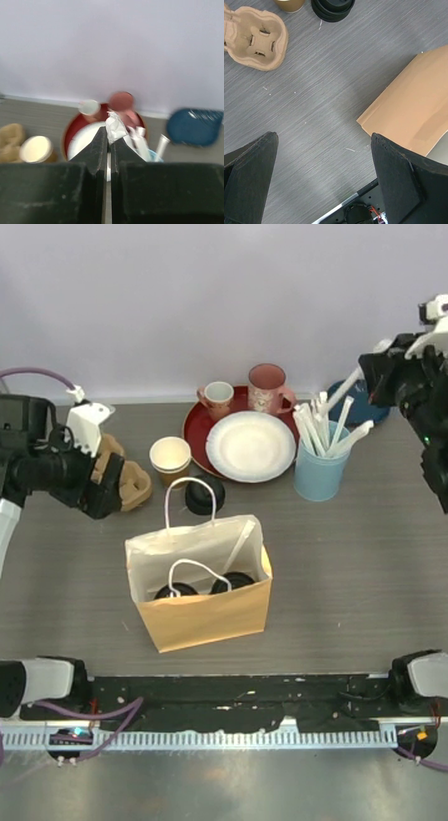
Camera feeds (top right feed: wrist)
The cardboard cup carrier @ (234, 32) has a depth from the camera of 33.3 centimeters.
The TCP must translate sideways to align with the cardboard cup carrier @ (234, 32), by 16.6 centimeters left.
